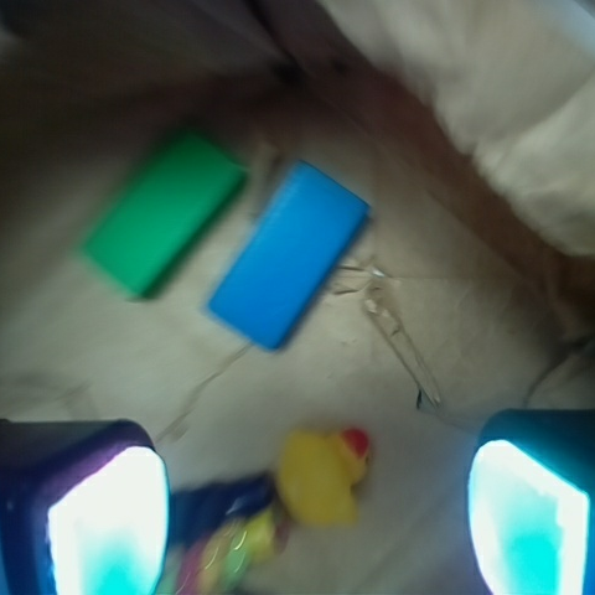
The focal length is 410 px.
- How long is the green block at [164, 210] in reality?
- 0.061 m
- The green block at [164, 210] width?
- 0.031 m
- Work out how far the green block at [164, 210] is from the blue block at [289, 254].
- 0.048 m
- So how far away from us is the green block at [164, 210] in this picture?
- 0.144 m
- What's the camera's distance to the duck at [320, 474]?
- 0.135 m
